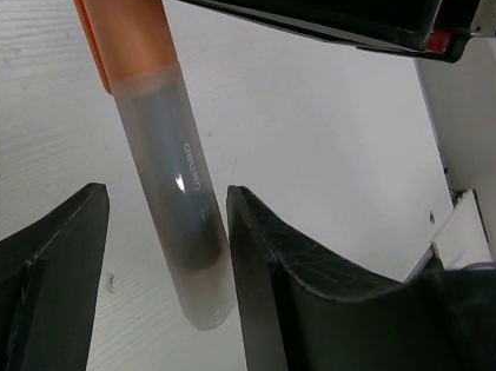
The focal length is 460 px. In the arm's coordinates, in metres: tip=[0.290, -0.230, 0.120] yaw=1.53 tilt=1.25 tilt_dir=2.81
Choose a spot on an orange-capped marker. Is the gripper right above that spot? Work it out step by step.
Orange-capped marker: at (124, 19)
Going straight down, the gripper lands at: (165, 193)
Offset right in the image ≈ -0.037 m
Offset up in the image ≈ 0.038 m
Image right, in the arm's axes = (cos(yaw), sin(yaw)) = (cos(1.53), sin(1.53)) = (0.041, 0.999)
Image up, in the arm's axes = (-sin(yaw), cos(yaw)) = (-0.999, 0.041)
Move = offset right × image right + offset up × image up = -0.037 × (0.041, 0.999) + 0.038 × (-0.999, 0.041) = (-0.039, -0.035) m
New position = tip + move = (0.290, -0.230) + (-0.039, -0.035) = (0.251, -0.265) m
Length of the move = √((-0.039)² + (-0.035)²) = 0.052 m
Lined up (within 0.02 m)? 0.052 ≥ 0.02, so no
